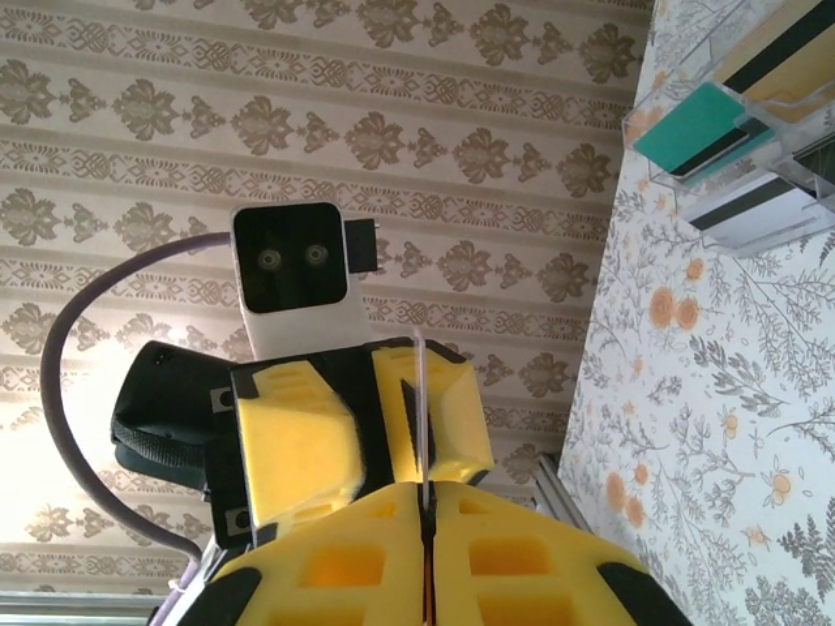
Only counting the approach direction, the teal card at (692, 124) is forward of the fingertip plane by 285 mm.
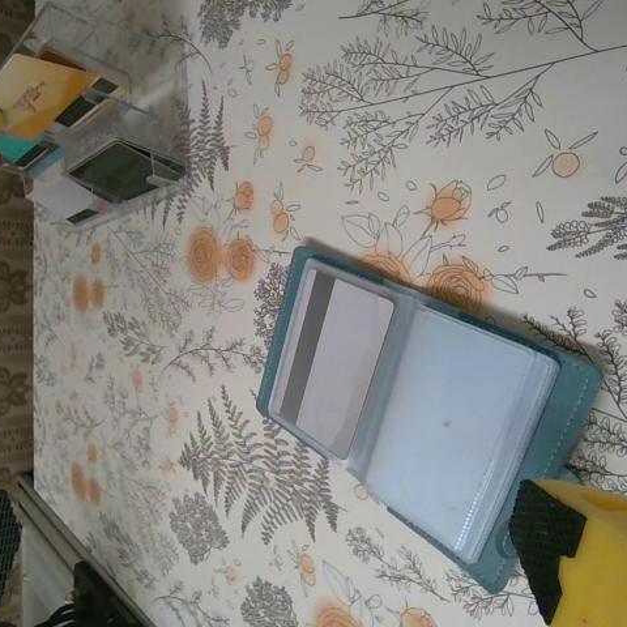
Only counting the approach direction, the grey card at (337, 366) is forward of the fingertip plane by 155 mm.
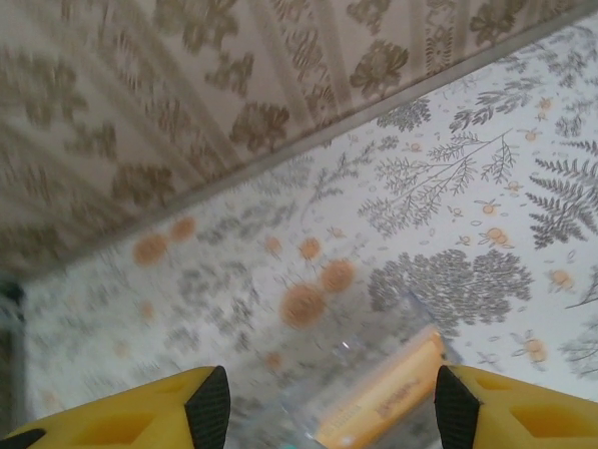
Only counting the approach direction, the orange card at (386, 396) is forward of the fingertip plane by 89 mm.
